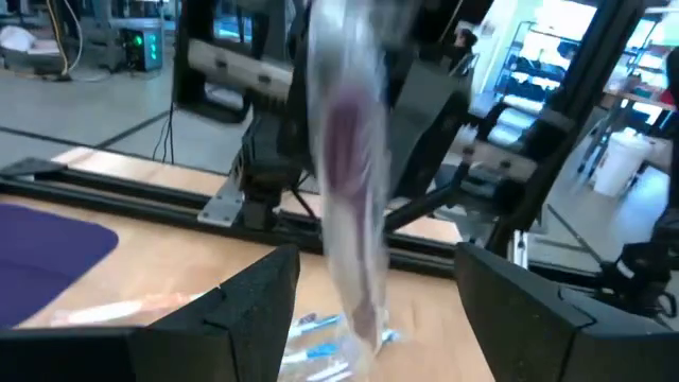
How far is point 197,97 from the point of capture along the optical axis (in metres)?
0.17

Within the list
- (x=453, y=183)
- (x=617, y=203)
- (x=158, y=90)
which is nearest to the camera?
(x=453, y=183)

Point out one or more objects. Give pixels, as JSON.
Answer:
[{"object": "pink handle", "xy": [345, 159]}]

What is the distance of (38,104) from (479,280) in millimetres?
3836

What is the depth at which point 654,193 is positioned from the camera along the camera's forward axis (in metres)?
3.82

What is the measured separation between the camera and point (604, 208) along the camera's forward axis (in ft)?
10.57

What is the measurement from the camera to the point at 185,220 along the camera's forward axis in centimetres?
49.1

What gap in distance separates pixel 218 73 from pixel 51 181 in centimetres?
52.0

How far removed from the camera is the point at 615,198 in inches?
138.40

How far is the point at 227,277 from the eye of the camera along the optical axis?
16.95 inches

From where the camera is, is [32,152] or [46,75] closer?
[32,152]

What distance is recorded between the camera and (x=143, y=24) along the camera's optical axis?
4.10 metres

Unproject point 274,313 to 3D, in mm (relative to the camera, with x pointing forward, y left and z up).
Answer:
(82, 16, -28)

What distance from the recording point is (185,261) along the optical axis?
1.443 feet

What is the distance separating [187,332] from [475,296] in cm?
7.2

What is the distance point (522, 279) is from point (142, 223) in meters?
0.53

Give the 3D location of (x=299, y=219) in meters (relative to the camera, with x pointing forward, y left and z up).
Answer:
(0.545, 0.067, -0.039)

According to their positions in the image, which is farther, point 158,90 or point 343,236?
point 158,90
